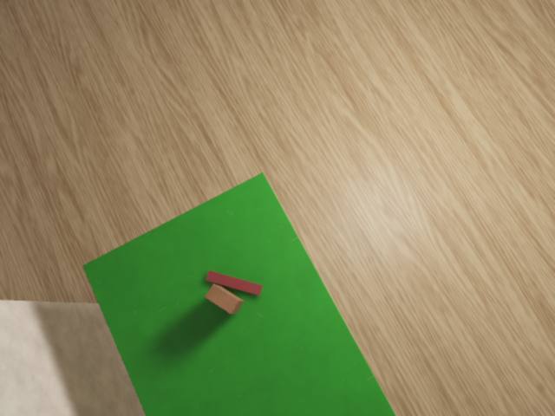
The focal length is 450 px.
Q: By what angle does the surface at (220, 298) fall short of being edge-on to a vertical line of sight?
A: 90 deg
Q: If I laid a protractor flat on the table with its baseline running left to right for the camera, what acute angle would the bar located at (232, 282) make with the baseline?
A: 16 deg
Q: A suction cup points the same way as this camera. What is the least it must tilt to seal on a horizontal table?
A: 13 deg
